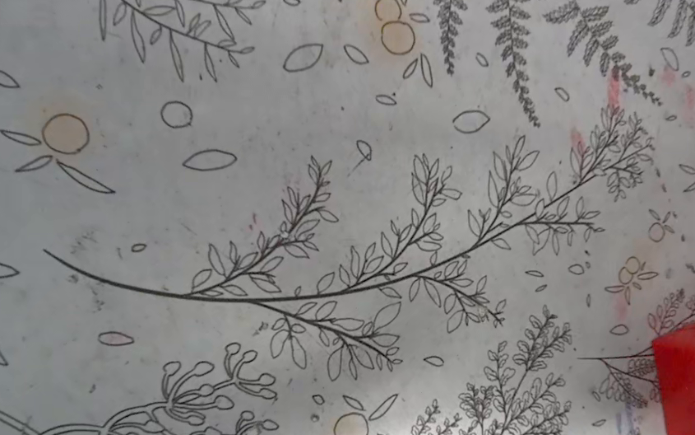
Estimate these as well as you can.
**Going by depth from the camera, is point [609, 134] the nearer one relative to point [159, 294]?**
No

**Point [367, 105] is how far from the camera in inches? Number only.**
5.7

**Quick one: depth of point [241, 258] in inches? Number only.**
5.3

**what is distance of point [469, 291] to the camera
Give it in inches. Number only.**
5.8

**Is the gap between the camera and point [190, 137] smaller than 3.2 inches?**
No

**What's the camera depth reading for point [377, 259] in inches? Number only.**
5.6

